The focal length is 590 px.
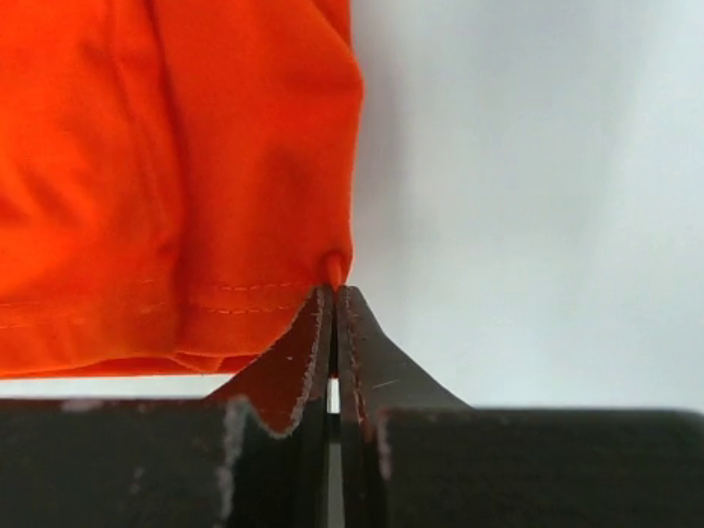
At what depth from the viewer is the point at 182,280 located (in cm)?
16.2

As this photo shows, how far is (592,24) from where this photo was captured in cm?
14.1

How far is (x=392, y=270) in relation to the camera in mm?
175

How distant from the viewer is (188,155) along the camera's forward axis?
6.02 inches

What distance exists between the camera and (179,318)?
16.3 centimetres

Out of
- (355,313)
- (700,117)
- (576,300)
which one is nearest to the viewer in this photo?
(355,313)

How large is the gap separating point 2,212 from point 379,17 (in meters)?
0.11

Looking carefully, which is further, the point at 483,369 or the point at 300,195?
the point at 483,369

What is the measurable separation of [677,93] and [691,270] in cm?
5.0

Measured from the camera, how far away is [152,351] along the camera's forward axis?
0.16 m

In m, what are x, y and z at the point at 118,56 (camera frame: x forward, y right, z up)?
(0.145, -0.059, 0.052)

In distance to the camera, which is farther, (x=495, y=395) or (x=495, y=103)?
(x=495, y=395)

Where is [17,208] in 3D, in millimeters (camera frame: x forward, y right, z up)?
(156, -90, 15)

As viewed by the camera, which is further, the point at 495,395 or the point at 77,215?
the point at 495,395

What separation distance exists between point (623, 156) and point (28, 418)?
153mm

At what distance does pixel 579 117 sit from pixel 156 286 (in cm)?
12.0

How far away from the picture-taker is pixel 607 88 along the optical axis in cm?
14.7

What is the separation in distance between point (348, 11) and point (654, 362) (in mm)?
133

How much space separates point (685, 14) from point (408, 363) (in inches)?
4.35

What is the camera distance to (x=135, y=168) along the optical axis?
0.15m

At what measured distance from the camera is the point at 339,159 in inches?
5.90

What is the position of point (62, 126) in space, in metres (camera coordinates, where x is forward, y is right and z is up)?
(0.150, -0.075, 0.036)

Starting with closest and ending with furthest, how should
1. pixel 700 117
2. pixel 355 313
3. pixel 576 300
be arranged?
pixel 355 313
pixel 700 117
pixel 576 300
